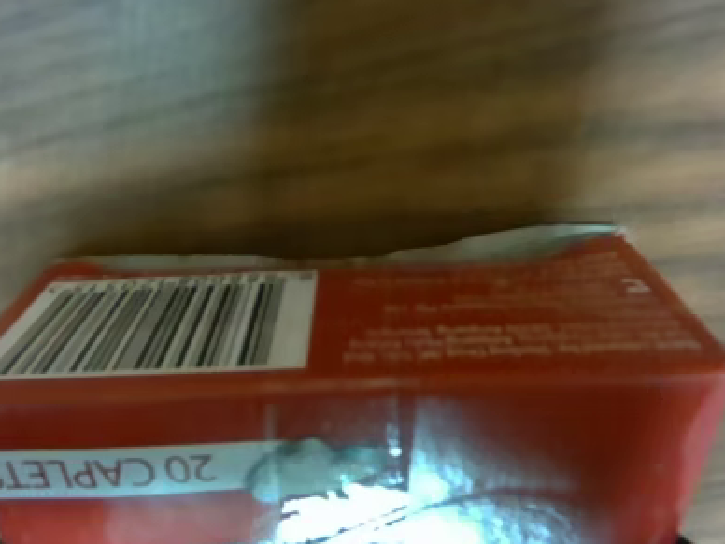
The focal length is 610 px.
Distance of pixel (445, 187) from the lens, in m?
0.075 m.
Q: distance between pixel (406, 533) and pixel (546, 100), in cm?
5.0 cm.
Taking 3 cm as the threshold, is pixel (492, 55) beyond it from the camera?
Yes.
